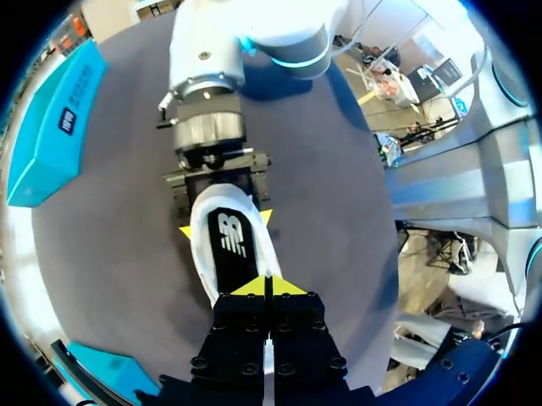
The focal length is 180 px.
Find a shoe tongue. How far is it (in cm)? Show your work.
Position in the image: (230, 230)
Edges: (212, 252), (254, 245)
Span in pixels = √((254 - 212)² + (252 - 245)²) = 43 px
True span ≈ 5.6 cm
Distance from the camera = focal length · true span / span in pixels = 180 · 5.6 / 43 = 23.4 cm
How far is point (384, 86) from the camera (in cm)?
127.8
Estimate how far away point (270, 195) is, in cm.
27.8
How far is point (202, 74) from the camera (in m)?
0.139
